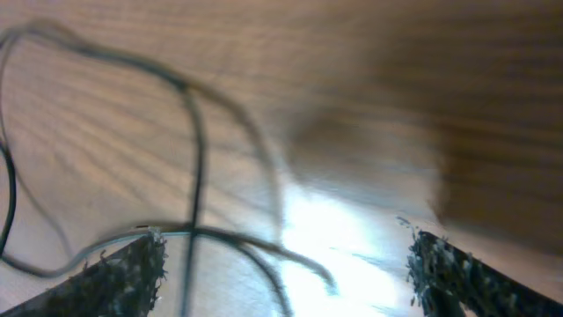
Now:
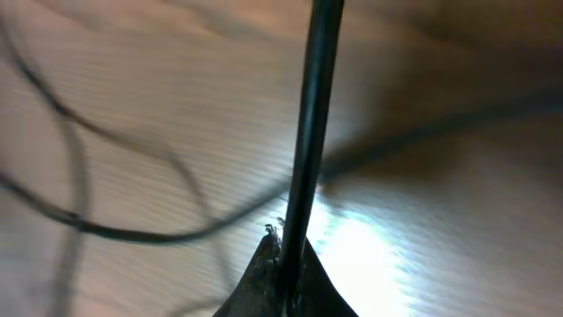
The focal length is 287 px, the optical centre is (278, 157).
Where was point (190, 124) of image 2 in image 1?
[55, 211]
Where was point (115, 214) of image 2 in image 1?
[23, 254]
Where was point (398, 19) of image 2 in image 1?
[125, 185]
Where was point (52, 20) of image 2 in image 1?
out of view
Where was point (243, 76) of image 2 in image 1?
[74, 192]
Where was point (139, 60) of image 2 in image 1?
[33, 169]
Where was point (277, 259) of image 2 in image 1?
on the gripper
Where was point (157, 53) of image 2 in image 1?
[40, 168]
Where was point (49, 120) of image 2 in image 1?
out of view
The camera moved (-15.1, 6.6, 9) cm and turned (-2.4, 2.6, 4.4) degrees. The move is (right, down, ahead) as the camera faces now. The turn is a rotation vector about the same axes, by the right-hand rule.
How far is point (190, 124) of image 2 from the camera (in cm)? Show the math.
Same point in image 1: (55, 211)
Lens distortion: small
With the camera's turn undone = (55, 211) rotated by (2.4, -2.6, -4.4) degrees = (40, 218)
Parallax in x = 40 - 190 = -150 px
Pixels from centre = 40 - 278 = -238 px
Depth = (focal length * move right - pixels from centre * move ahead) / parallax = (287 * (-15.1) - (-238) * 9) / (-150) = (-4333.7 - (-2142)) / (-150) = -2191.7 / (-150) = 14.6 cm
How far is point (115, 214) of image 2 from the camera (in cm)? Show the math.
Same point in image 1: (23, 254)
Lens distortion: small
With the camera's turn undone = (23, 254) rotated by (2.4, -2.6, -4.4) degrees = (11, 265)
Parallax in x = 11 - 115 = -104 px
Pixels from centre = 11 - 278 = -267 px
Depth = (focal length * move right - pixels from centre * move ahead) / parallax = (287 * (-15.1) - (-267) * 9) / (-104) = (-4333.7 - (-2403)) / (-104) = -1930.7 / (-104) = 18.6 cm
